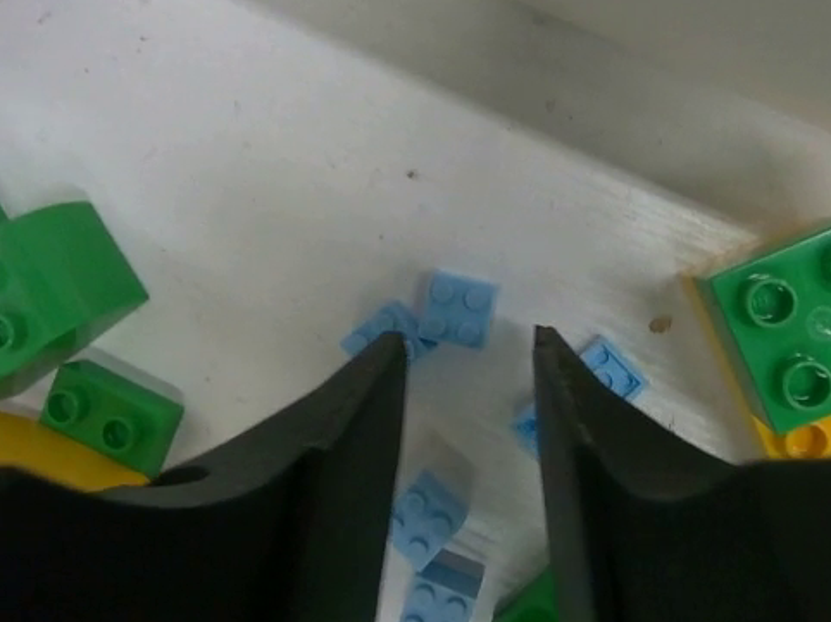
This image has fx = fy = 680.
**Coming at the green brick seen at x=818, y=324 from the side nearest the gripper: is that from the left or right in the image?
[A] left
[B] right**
A

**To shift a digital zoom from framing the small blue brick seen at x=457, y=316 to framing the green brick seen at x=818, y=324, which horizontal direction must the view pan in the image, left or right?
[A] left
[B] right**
B

